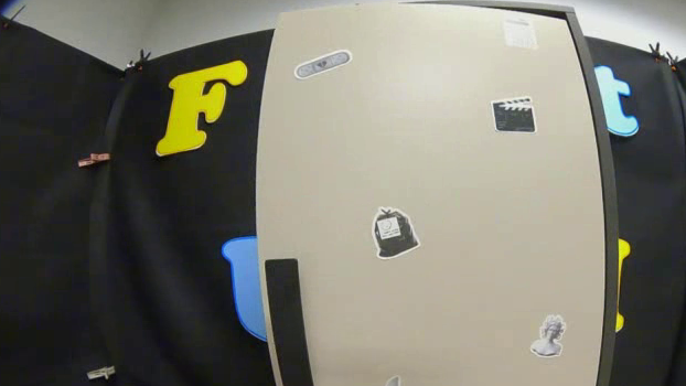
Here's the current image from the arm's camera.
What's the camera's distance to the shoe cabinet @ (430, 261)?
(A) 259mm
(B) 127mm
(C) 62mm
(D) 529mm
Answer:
A
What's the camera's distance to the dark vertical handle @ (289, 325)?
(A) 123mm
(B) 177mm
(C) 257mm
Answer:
C
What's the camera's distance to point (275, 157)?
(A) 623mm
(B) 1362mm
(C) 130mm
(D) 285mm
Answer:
D
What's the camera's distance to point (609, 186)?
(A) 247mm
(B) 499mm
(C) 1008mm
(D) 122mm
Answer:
A
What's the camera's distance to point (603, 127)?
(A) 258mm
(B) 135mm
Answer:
A
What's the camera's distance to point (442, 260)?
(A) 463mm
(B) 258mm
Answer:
B
